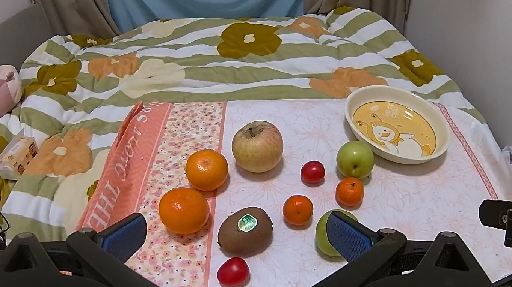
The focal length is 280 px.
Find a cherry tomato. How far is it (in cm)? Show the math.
Pixel: (312, 171)
Opposite edges: (300, 172), (324, 172)
Apparent size = 324 − 300 = 24 px
Actual size ≈ 3.3 cm
Depth = focal length × actual size ÷ apparent size = 280 × 3.3 ÷ 24 = 38.5 cm
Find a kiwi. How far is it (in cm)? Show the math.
Pixel: (245, 232)
Opposite edges: (217, 237), (272, 225)
Apparent size = √((272 − 217)² + (237 − 225)²) = 56 px
Actual size ≈ 6.4 cm
Depth = focal length × actual size ÷ apparent size = 280 × 6.4 ÷ 56 = 32.0 cm
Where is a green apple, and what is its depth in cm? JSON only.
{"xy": [354, 157], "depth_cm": 35.4}
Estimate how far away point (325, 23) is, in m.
1.270
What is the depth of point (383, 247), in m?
0.083
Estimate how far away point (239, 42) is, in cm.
106.7
